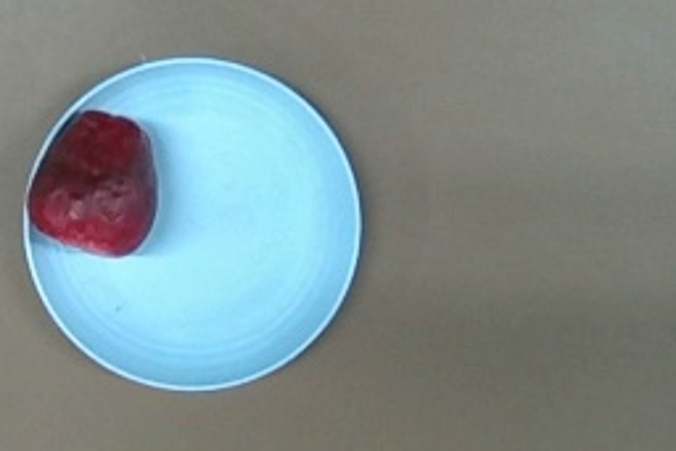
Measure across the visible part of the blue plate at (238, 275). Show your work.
Real size: about 19.9 cm
Edge pixels: (192, 59), (192, 389)
Size in pixels = 389 - 59 = 330 px
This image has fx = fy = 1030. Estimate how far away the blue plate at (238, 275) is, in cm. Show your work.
Distance from the camera = focal length * real size / size in pixels = 1030 * 19.9 / 330 = 62.1 cm
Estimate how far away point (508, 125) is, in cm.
62.6
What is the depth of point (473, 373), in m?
0.639
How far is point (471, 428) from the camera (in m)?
0.642
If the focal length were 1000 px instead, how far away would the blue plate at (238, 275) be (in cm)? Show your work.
Distance from the camera = focal length * real size / size in pixels = 1000 * 19.9 / 330 = 60.3 cm
